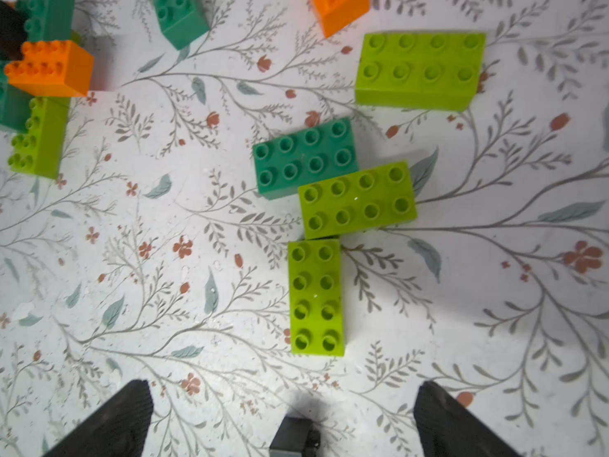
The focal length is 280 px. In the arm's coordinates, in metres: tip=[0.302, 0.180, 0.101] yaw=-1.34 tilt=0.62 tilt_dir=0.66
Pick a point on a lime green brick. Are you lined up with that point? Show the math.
Lime green brick: at (417, 70)
Spot straight below the gripper: (318, 346)
Gap right in the picture ≈ 0.056 m
Gap up in the picture ≈ 0.146 m
Picture right, in the arm's axes = (cos(yaw), sin(yaw)) = (cos(-1.34), sin(-1.34)) = (0.229, -0.973)
Picture up, in the arm's axes = (-sin(yaw), cos(yaw)) = (0.973, 0.229)
Move = gap right * picture right + gap up * picture up = 0.056 * (0.229, -0.973) + 0.146 * (0.973, 0.229) = (0.155, -0.021) m
Target = tip + move = (0.302, 0.180) + (0.155, -0.021) = (0.457, 0.159) m
Length of the move = sqrt(0.155^2 + (-0.021)^2) = 0.156 m
Lined up (within 0.02 m)? 0.156 >= 0.02, so no
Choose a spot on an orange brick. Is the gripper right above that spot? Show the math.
Orange brick: at (52, 72)
Spot straight below the gripper: (318, 346)
Gap right in the picture ≈ -0.203 m
Gap up in the picture ≈ 0.180 m
Picture right, in the arm's axes = (cos(yaw), sin(yaw)) = (cos(-1.34), sin(-1.34)) = (0.229, -0.973)
Picture up, in the arm's axes = (-sin(yaw), cos(yaw)) = (0.973, 0.229)
Move = gap right * picture right + gap up * picture up = -0.203 * (0.229, -0.973) + 0.180 * (0.973, 0.229) = (0.129, 0.239) m
Target = tip + move = (0.302, 0.180) + (0.129, 0.239) = (0.431, 0.419) m
Length of the move = sqrt(0.129^2 + 0.239^2) = 0.272 m
Lined up (within 0.02 m)? 0.272 >= 0.02, so no
